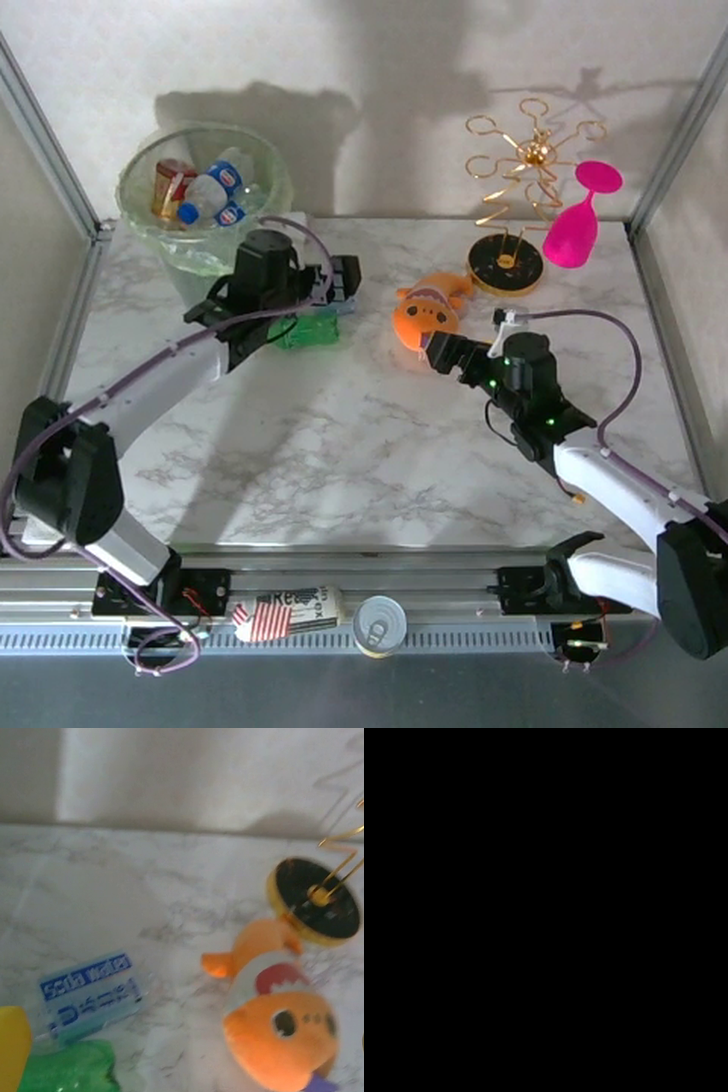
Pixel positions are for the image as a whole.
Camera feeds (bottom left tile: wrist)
Counting only the direction the gripper points, the green bottle at <67, 1090> is ahead of the jaw tips by 2.8 in.
The arm's lateral step to align the jaws with the green bottle at <67, 1090> is 3.5 in to the left.
